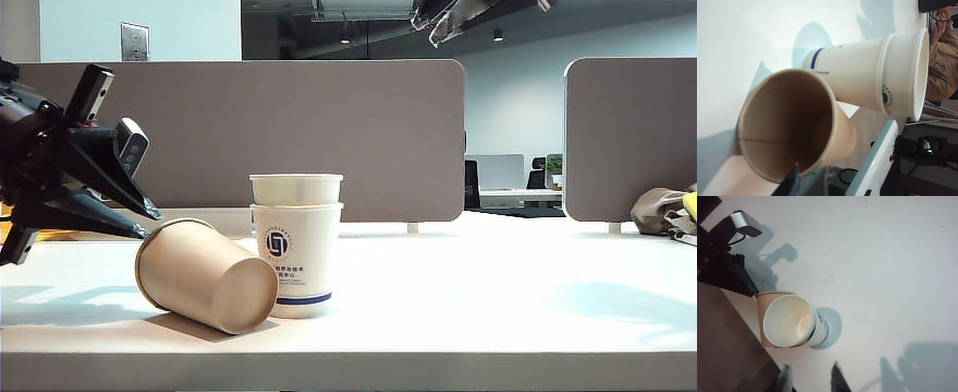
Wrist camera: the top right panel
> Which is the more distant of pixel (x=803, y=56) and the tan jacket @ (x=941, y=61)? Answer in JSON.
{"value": "tan jacket @ (x=941, y=61)"}
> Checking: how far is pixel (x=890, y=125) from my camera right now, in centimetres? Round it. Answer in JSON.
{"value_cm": 59}
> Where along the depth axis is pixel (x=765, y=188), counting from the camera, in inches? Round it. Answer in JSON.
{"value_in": 7}
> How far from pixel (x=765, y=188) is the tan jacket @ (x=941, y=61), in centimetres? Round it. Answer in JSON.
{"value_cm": 137}
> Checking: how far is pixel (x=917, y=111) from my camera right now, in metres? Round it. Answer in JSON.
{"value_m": 0.16}
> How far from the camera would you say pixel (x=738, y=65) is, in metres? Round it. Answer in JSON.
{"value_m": 0.13}
